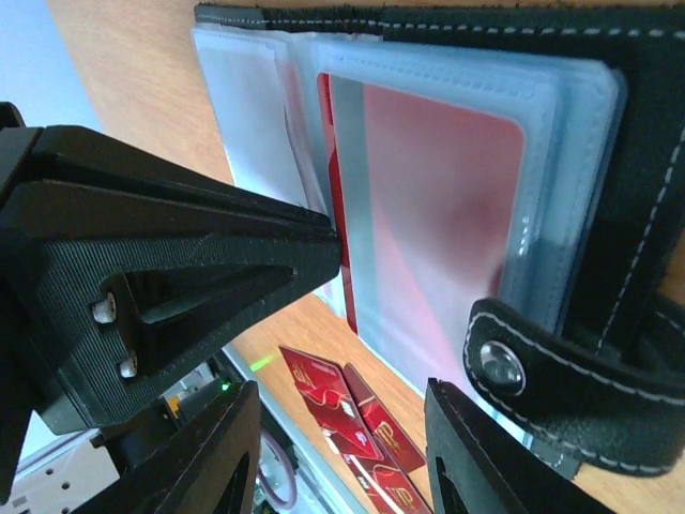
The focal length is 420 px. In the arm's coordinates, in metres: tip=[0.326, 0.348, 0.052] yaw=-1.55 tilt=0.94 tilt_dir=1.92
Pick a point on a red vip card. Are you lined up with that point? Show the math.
Red vip card: pixel (391, 492)
Going straight down, the gripper lands at: (428, 342)
Offset right in the picture ≈ -0.014 m
Offset up in the picture ≈ -0.159 m
Picture right, in the arm's axes = (cos(yaw), sin(yaw)) = (cos(-1.55), sin(-1.55)) = (0.021, -1.000)
Picture up, in the arm's axes = (-sin(yaw), cos(yaw)) = (1.000, 0.021)
Move = offset right × picture right + offset up × picture up = -0.014 × (0.021, -1.000) + (-0.159) × (1.000, 0.021) = (-0.159, 0.011) m
Goal = tip + move = (0.326, 0.348) + (-0.159, 0.011) = (0.167, 0.359) m
Distance to move = √((-0.159)² + 0.011²) = 0.159 m
Lined up (within 0.02 m)? 0.159 ≥ 0.02, so no
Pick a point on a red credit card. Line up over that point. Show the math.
Red credit card: pixel (379, 420)
Going straight down, the gripper lands at: (428, 342)
Offset right in the picture ≈ -0.027 m
Offset up in the picture ≈ -0.096 m
Picture right, in the arm's axes = (cos(yaw), sin(yaw)) = (cos(-1.55), sin(-1.55)) = (0.021, -1.000)
Picture up, in the arm's axes = (-sin(yaw), cos(yaw)) = (1.000, 0.021)
Move = offset right × picture right + offset up × picture up = -0.027 × (0.021, -1.000) + (-0.096) × (1.000, 0.021) = (-0.097, 0.025) m
Goal = tip + move = (0.326, 0.348) + (-0.097, 0.025) = (0.229, 0.373) m
Distance to move = √((-0.097)² + 0.025²) = 0.100 m
Lined up to begin with (within 0.02 m)? 0.100 ≥ 0.02, so no
